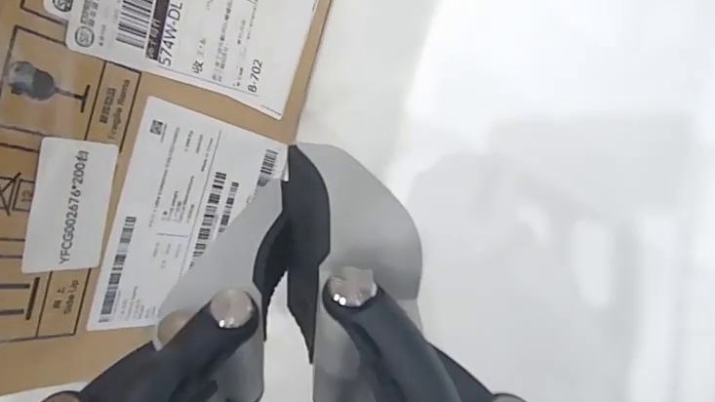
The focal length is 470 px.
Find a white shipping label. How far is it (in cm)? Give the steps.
Pixel: (66, 221)
Opposite edges: (58, 268), (80, 140)
Span in pixels = √((80 − 58)² + (268 − 140)²) = 130 px
True span ≈ 5.0 cm
Distance = focal length × true span / span in pixels = 470 × 5.0 / 130 = 18.1 cm
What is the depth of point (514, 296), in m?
0.19
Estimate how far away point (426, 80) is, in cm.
22.2
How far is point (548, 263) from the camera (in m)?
0.18
